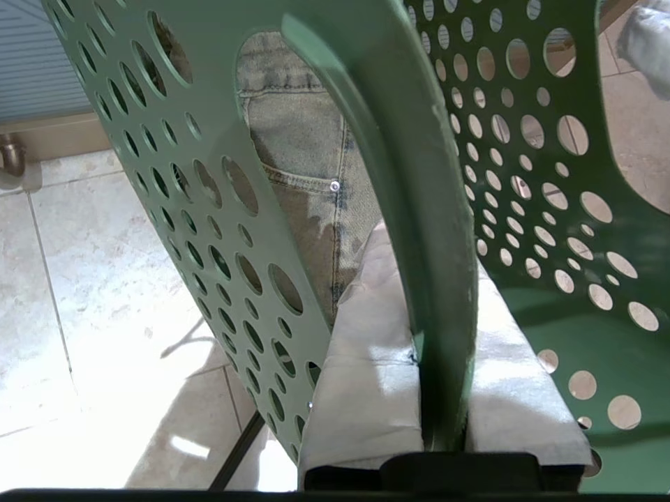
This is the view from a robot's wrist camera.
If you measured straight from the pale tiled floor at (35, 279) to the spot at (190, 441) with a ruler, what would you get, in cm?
33.5cm
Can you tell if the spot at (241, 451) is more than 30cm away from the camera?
yes
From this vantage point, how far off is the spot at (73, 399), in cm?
69.4cm
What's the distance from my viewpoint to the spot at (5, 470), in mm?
668mm
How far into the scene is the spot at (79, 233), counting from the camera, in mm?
717mm
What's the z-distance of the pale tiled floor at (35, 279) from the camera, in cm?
69.9cm
